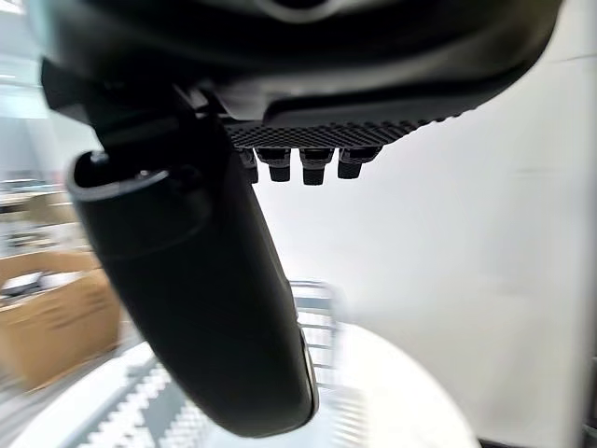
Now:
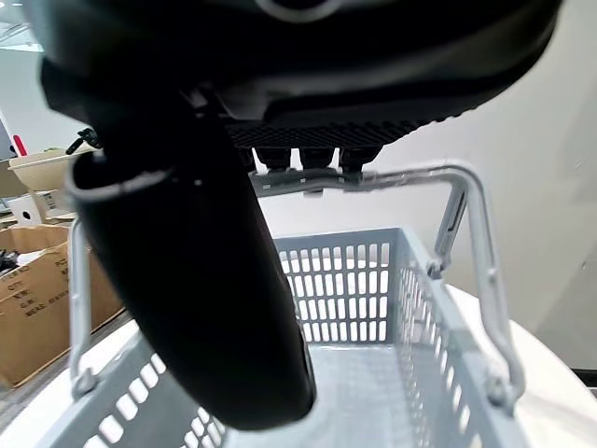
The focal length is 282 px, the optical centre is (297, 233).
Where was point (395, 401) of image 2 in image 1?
hidden
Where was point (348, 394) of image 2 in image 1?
hidden
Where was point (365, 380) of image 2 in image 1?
hidden
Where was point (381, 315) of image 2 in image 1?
hidden
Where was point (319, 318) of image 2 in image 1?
hidden
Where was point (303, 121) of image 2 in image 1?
on the gripper
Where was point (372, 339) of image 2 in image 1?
hidden
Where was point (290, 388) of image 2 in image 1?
on the gripper
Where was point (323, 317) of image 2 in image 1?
hidden
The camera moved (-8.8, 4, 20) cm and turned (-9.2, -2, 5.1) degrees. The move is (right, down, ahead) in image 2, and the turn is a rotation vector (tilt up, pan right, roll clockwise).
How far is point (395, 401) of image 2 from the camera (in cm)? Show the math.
Match in image 1: hidden, so can't triangulate
Depth by eye ≈ 34.7 cm
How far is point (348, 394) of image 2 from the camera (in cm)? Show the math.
Match in image 1: hidden, so can't triangulate
Depth by eye ≈ 36.8 cm
